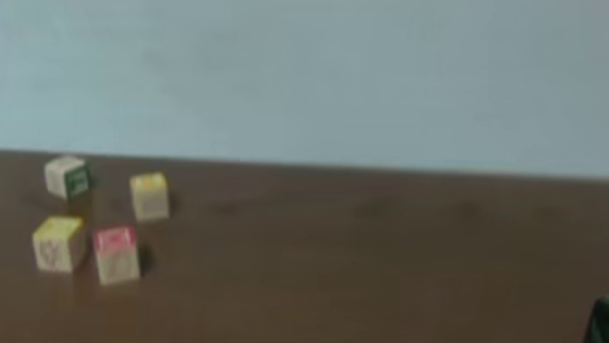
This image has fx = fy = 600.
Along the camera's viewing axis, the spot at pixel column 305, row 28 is 23 in out.
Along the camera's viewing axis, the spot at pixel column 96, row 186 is 24 in out.
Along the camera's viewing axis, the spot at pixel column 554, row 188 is 24 in out.
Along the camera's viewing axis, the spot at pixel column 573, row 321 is 17 in out.
